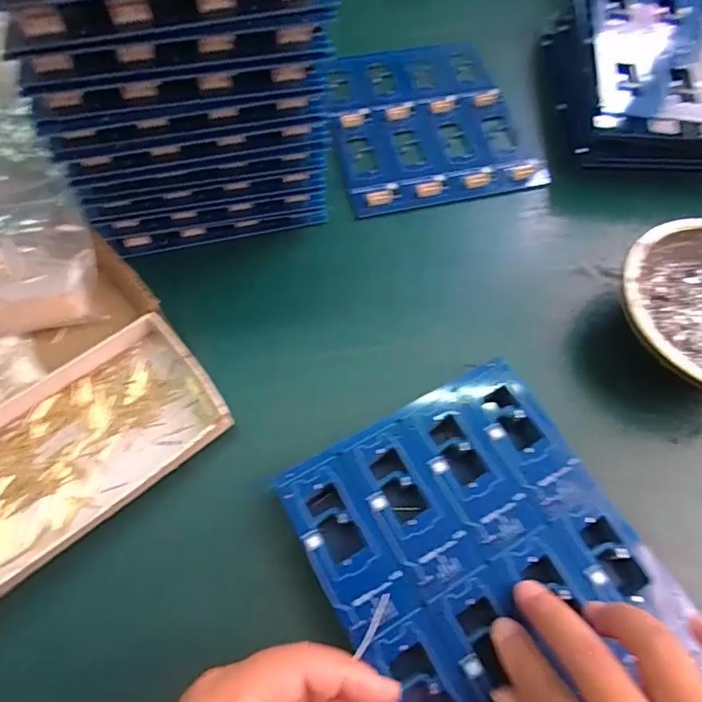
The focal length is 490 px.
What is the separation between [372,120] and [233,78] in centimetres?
18.1

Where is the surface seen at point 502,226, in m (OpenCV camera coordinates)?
(0.119, -0.098, 0.389)

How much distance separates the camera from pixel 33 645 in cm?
28.1

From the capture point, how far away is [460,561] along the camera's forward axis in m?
0.27

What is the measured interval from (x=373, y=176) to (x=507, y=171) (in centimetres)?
11.1

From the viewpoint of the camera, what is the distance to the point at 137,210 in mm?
344

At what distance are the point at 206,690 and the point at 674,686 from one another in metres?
0.19

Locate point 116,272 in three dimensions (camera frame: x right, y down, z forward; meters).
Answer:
(-0.158, -0.053, 0.333)

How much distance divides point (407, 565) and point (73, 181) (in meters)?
0.30

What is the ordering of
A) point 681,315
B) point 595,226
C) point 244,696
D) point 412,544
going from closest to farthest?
point 244,696 < point 412,544 < point 681,315 < point 595,226

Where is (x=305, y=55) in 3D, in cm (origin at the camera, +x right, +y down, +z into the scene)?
(-2.4, -16.0, 26.9)

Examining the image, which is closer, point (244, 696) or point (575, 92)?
point (244, 696)

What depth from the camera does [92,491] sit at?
0.29 m

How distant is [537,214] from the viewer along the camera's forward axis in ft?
1.28

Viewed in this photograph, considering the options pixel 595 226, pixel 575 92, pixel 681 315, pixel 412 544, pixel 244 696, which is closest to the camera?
pixel 244 696

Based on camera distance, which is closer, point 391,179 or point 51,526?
point 51,526

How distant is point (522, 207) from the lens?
39.3cm

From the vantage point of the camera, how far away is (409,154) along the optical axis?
418 millimetres

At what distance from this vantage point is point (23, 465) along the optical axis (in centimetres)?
29.7

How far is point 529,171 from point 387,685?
0.37m

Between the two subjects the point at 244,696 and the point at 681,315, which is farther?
the point at 681,315

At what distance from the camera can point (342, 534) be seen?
0.29 m

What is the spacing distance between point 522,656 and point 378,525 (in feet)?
0.30
